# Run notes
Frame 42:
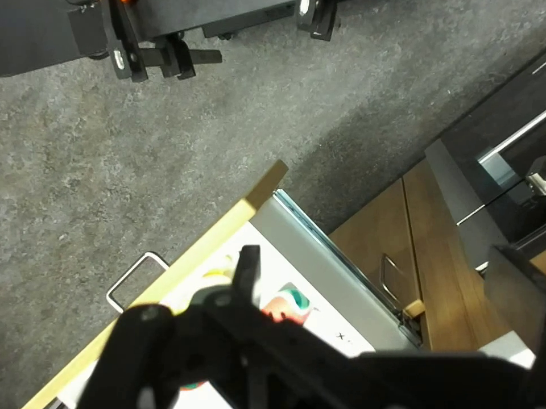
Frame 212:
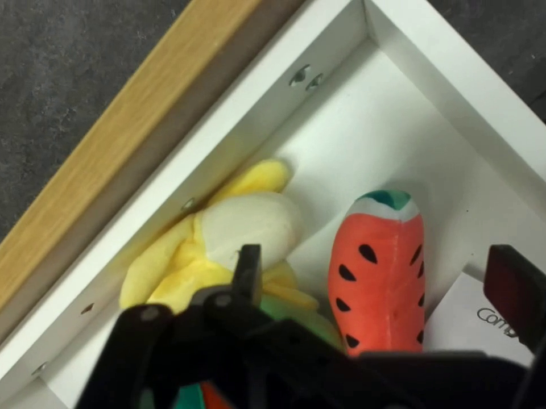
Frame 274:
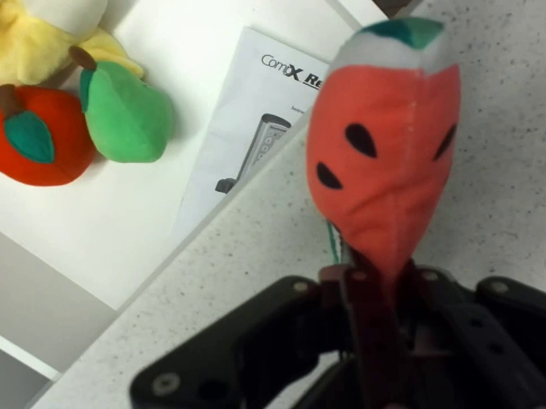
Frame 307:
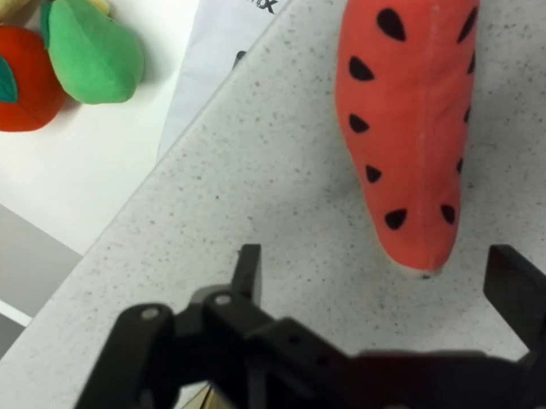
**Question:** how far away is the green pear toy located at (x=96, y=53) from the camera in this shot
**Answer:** 29.8 cm

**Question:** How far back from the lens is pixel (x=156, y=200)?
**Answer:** 22.6 cm

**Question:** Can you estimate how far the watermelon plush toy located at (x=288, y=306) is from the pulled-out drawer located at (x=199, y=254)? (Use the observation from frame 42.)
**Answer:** 13.3 cm

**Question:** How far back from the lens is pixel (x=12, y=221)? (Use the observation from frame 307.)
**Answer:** 41.9 cm

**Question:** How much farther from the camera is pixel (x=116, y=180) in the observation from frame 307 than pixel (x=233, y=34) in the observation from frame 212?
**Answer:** 27.4 cm

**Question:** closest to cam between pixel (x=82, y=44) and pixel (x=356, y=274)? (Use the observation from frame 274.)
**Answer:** pixel (x=356, y=274)

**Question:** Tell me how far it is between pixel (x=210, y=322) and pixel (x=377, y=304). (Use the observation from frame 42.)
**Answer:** 42.6 cm

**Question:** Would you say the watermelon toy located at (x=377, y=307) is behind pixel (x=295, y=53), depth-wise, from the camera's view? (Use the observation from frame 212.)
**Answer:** yes

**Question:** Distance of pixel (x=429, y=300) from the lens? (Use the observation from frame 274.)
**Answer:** 11.1 cm

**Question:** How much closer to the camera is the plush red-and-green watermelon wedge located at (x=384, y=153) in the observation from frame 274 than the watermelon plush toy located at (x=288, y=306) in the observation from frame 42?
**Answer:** 35.6 cm

